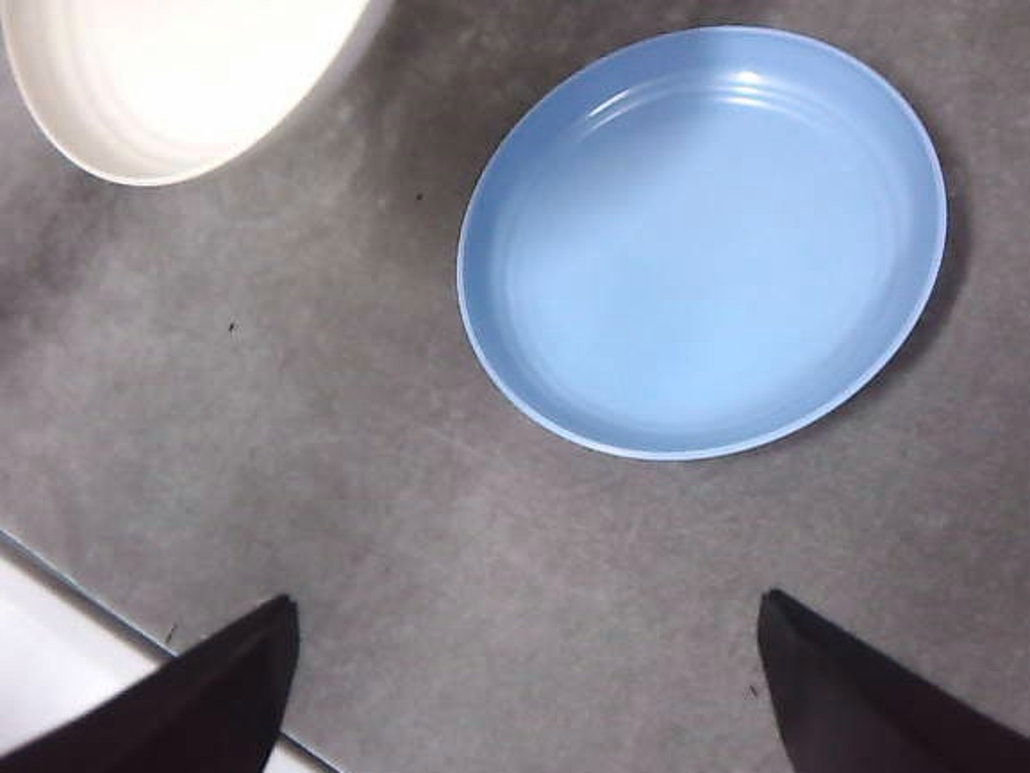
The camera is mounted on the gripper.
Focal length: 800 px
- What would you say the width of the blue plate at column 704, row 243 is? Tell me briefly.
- 0.198 m, roughly.
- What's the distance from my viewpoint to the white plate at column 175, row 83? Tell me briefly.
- 0.336 m.
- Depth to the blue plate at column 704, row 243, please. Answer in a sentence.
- The camera is 0.354 m from the blue plate at column 704, row 243.
